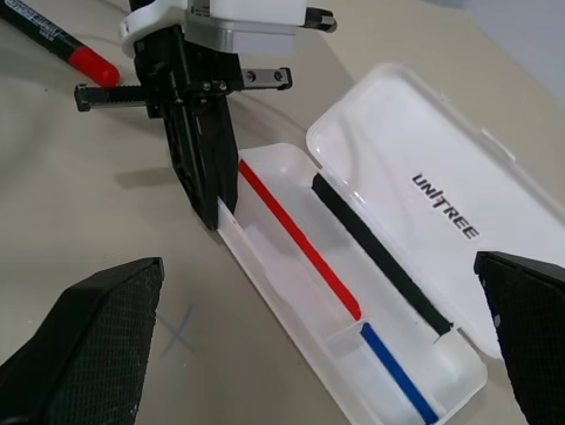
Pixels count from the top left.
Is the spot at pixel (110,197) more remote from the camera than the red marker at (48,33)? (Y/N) N
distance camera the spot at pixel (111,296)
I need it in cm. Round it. 7
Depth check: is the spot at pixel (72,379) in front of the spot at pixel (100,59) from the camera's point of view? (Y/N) Y
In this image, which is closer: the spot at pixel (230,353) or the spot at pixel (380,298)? spot at pixel (230,353)
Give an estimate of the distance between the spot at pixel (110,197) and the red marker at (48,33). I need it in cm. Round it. 15
